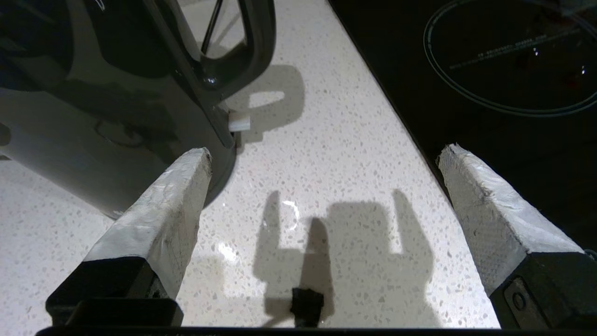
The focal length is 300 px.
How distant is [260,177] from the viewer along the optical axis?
0.961 feet

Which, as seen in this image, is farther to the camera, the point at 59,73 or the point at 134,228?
the point at 59,73

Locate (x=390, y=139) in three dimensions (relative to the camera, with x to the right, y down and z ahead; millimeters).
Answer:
(92, -33, 307)

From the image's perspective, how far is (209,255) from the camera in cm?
25.8

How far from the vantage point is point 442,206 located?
0.268 m

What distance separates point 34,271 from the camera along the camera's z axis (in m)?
0.258

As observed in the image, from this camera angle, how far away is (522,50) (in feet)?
1.156

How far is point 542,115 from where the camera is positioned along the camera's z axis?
306 mm

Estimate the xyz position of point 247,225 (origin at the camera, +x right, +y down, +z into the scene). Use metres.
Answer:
(-0.046, 0.048, 0.270)

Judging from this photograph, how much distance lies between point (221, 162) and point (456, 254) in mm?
211

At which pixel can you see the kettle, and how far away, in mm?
(117,94), 152 mm

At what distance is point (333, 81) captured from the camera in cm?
35.0

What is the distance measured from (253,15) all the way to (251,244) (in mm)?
177

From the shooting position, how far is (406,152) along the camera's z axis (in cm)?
29.8

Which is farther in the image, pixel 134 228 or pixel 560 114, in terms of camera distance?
pixel 560 114

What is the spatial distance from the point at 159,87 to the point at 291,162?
15.4cm

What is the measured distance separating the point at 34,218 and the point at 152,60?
0.778ft

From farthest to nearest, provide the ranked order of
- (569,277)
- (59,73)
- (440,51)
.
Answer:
(440,51) → (59,73) → (569,277)
